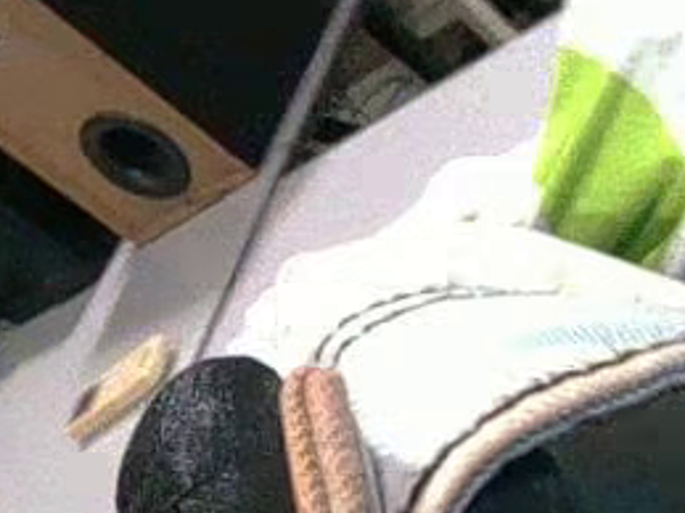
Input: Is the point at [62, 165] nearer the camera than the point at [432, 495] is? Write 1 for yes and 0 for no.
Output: 0
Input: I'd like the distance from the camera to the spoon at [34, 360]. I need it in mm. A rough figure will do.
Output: I'd need a view that shows the spoon, and this one doesn't.
